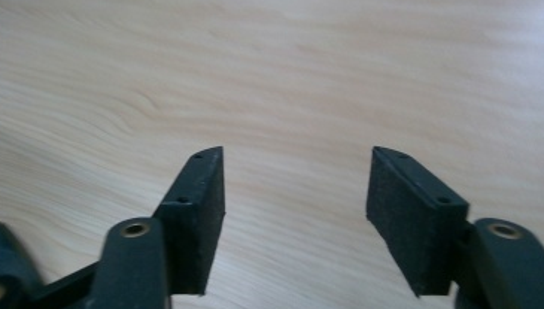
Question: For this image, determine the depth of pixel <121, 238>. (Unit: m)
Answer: Roughly 0.065 m

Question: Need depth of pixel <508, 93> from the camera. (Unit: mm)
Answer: Roughly 216 mm

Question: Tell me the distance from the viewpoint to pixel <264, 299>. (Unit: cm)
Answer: Roughly 14.6 cm

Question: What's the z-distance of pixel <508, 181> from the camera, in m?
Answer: Roughly 0.172 m

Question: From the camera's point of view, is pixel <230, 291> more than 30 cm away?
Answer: No

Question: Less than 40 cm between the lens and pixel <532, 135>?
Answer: Yes

